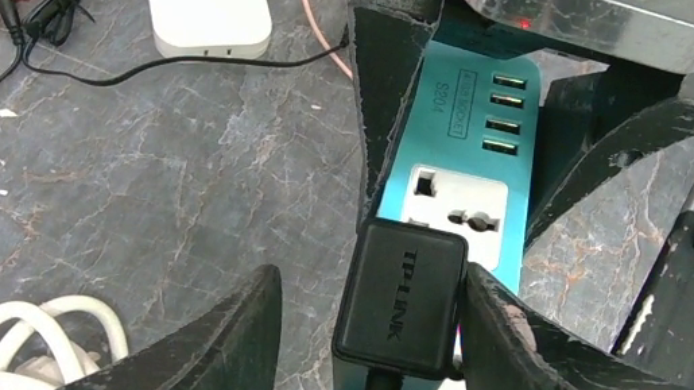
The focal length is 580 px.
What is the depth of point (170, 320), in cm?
27.6
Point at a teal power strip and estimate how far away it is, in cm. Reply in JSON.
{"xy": [456, 189], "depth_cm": 19.8}
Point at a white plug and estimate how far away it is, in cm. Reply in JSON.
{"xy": [209, 10], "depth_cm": 32.4}
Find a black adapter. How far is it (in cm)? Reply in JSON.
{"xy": [396, 327], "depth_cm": 12.6}
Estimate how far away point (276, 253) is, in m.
0.303
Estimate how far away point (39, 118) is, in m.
0.292
